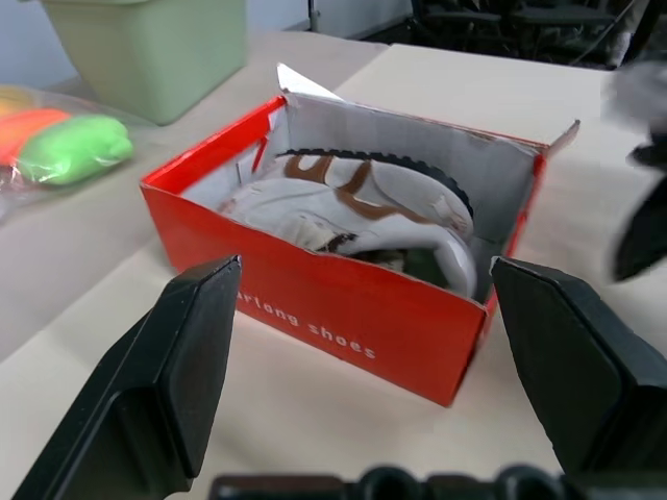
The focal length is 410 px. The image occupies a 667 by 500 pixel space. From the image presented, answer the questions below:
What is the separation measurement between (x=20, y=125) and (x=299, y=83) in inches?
10.68

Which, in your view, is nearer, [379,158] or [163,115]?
[379,158]

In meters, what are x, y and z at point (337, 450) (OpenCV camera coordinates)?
(0.002, 0.090, 0.185)

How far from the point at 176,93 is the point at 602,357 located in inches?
18.20

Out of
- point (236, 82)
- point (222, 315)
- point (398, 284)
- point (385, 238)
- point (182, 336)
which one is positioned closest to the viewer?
point (182, 336)

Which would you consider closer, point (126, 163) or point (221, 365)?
point (221, 365)

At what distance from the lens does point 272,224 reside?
0.698ft

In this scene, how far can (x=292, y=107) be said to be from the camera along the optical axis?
0.291 metres

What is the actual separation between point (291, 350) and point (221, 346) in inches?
5.65

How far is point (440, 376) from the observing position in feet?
0.597

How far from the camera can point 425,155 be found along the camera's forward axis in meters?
0.264

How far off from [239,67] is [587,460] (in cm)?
58.9

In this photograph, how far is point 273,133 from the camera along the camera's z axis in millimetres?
289

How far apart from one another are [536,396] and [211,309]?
66mm

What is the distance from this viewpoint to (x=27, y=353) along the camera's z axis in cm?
23.0

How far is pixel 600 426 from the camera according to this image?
0.210ft

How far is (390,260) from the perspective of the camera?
19.9cm

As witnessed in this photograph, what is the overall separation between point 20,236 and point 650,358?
376 millimetres

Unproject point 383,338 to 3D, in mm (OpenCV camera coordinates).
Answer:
(23, 39, 184)

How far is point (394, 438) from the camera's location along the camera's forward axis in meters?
0.188

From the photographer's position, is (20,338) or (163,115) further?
(163,115)

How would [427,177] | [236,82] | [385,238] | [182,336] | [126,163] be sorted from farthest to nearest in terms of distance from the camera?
[236,82]
[126,163]
[427,177]
[385,238]
[182,336]

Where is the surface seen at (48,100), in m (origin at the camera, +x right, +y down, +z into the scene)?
(-0.303, -0.162, 0.433)
